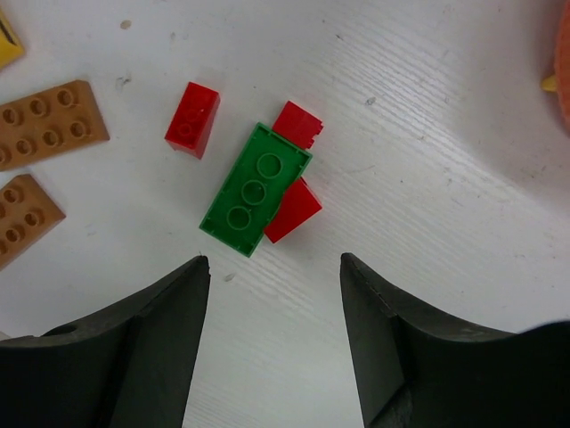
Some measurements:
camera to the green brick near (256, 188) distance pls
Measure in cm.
Looks like 18.2 centimeters.
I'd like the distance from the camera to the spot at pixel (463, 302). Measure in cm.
Roughly 20.0 centimeters from the viewpoint.
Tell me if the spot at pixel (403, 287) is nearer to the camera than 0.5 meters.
Yep.
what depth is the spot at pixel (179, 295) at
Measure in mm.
Roughly 108 millimeters.
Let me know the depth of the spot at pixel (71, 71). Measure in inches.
The depth is 7.2 inches.
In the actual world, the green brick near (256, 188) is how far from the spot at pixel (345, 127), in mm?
About 55 millimeters.
